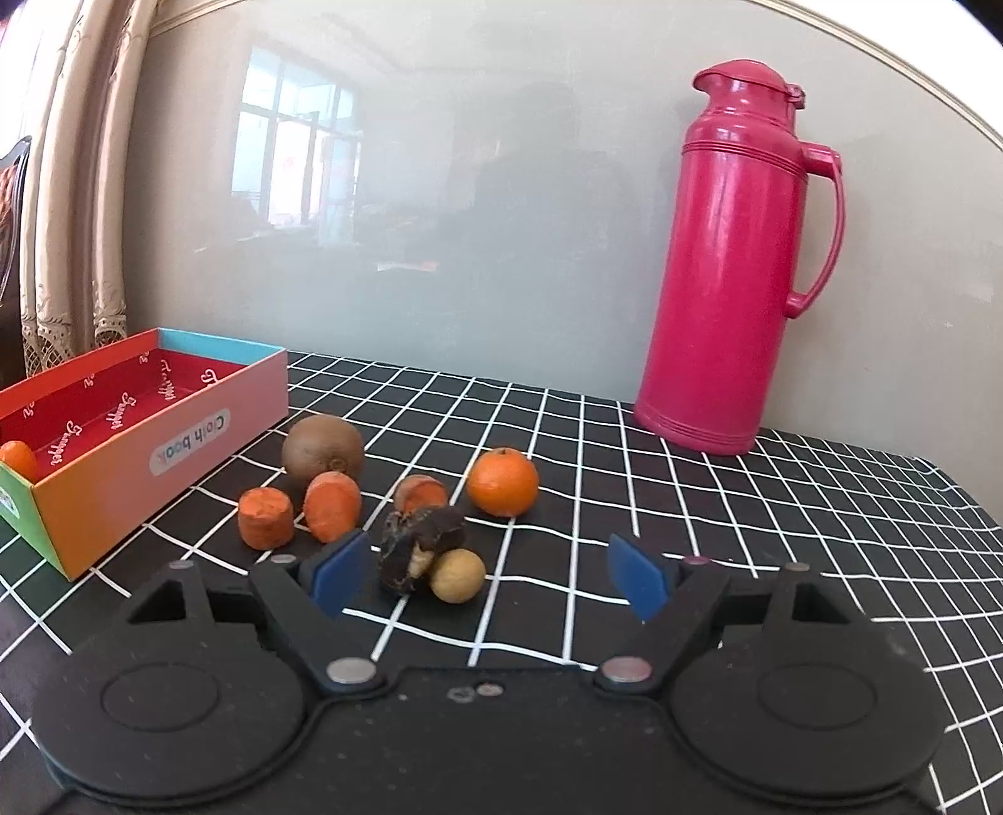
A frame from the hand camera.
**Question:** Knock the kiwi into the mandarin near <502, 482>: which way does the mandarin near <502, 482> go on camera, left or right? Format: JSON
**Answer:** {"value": "right"}

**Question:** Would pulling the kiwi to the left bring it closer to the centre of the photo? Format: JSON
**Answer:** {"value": "no"}

